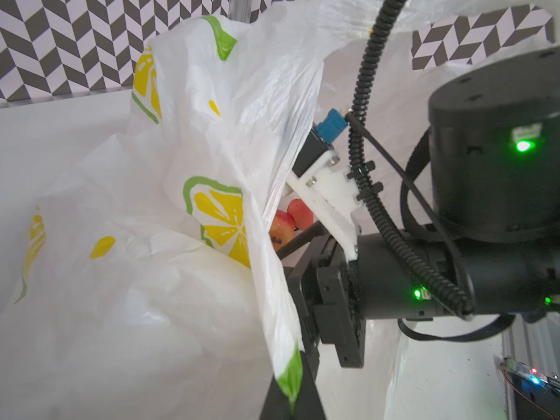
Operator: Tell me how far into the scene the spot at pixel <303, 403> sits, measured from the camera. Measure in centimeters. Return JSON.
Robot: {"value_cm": 6.1}
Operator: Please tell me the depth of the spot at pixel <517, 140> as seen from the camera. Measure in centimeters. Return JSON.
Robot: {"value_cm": 8.6}
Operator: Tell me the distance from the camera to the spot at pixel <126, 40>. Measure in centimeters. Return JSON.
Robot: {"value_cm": 39.4}
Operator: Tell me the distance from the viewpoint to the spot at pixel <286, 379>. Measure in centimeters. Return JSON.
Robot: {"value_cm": 7.0}
